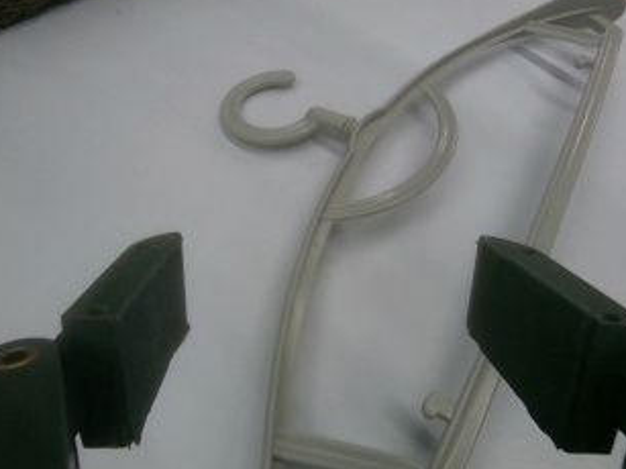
Not the pixel distance, the real one: how far is the spot at pixel (427, 441) from the spot at pixel (253, 329)?
Answer: 3.2 inches
If you measured from the camera, would the spot at pixel (604, 209) or the spot at pixel (37, 237) be closer?
Answer: the spot at pixel (37, 237)
The spot at pixel (427, 441) — depth?
Answer: 6.8 inches
